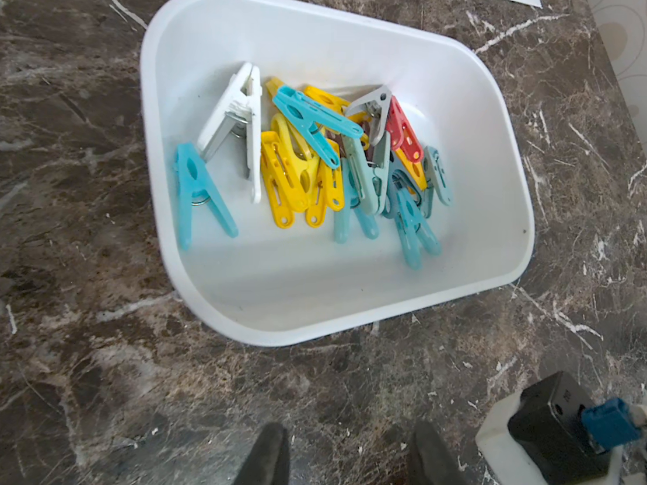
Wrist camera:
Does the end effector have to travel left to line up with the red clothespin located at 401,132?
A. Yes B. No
B
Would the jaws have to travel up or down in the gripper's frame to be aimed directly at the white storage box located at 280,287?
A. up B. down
B
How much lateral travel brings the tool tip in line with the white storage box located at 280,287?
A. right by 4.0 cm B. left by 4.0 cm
B
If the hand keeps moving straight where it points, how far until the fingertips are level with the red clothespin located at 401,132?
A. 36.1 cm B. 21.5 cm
B
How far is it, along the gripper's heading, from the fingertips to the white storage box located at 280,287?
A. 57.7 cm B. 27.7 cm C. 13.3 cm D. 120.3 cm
C
